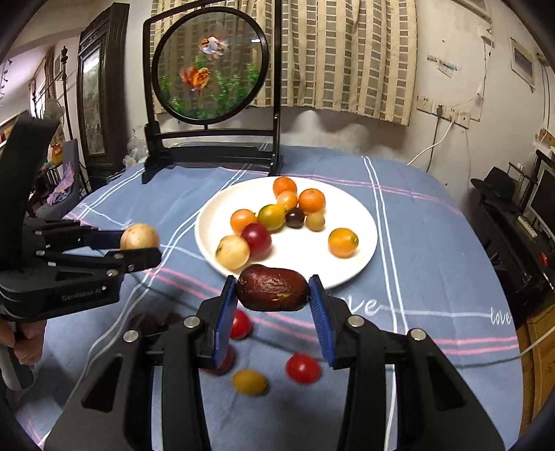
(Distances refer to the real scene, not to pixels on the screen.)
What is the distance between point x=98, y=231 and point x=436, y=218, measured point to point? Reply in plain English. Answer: Close to 50.4 centimeters.
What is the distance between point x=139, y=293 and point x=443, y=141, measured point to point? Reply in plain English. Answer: Close to 129.2 centimeters.
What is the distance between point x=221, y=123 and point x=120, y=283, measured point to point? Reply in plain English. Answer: Close to 119.8 centimeters.
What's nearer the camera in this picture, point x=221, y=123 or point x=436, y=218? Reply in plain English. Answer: Looks like point x=436, y=218.
